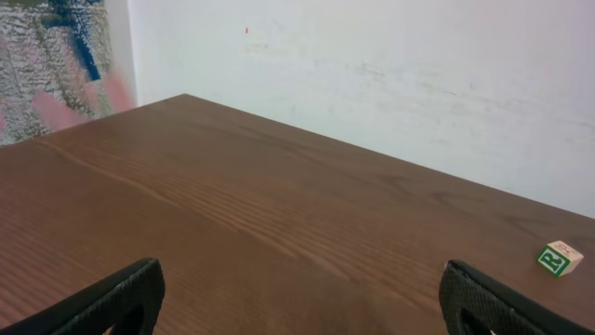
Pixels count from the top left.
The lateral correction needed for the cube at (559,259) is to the right.
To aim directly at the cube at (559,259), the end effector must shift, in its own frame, down.
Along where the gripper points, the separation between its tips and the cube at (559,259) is 214 millimetres.
